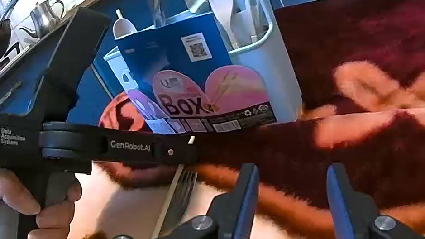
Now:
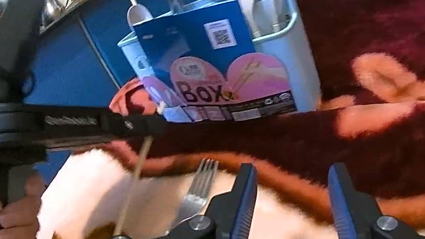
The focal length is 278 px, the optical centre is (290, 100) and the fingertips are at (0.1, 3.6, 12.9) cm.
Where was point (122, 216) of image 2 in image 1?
[110, 226]
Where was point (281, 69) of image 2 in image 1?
[258, 80]
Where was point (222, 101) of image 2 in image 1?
[202, 113]
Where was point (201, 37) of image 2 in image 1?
[180, 50]
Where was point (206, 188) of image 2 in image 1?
[186, 201]
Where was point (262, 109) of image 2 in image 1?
[241, 121]
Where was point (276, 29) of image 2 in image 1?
[253, 40]
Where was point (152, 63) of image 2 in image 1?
[135, 77]
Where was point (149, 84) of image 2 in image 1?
[134, 97]
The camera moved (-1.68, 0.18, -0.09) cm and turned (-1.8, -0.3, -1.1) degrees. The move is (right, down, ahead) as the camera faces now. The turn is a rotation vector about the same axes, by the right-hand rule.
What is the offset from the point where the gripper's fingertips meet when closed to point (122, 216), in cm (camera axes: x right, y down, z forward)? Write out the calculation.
Match in image 1: (110, 226)
Lens distortion: too large to triangulate
Estimated depth ~ 20.5 cm
Right of the camera ~ -15.4 cm
Down from the camera ~ 10.6 cm
Offset = (right, down, depth) - fingertips = (-15.4, 10.6, 20.5) - (0.1, 3.6, 12.9) = (-15.5, 7.0, 7.6) cm
Between the fingers? no
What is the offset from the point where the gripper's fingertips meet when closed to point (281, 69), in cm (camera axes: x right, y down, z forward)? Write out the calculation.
Match in image 1: (258, 80)
Lens distortion: small
Without the rotation = (258, 80) rotated by (1.8, 0.3, 1.1) degrees = (260, 71)
Parallax in x = 260 - 281 = -21 px
Pixels from centre = 260 - 290 = -30 px
Depth = (focal length * move right - pixels from centre * move ahead) / parallax = (278 * (-1.68) - (-30) * (-0.09)) / (-21) = (-467.04 - 2.7) / (-21) = -469.74 / (-21) = 22.4 cm
Right of the camera = (x - centre x) * depth / focal length = (281 - 290) * 22.4 / 278 = -0.7 cm
Down from the camera = (y - centre y) * depth / focal length = (69 - 100) * 22.4 / 278 = -2.5 cm
Offset = (right, down, depth) - fingertips = (-0.7, -2.5, 22.4) - (0.1, 3.6, 12.9) = (-0.8, -6.1, 9.5) cm
Between the fingers? no
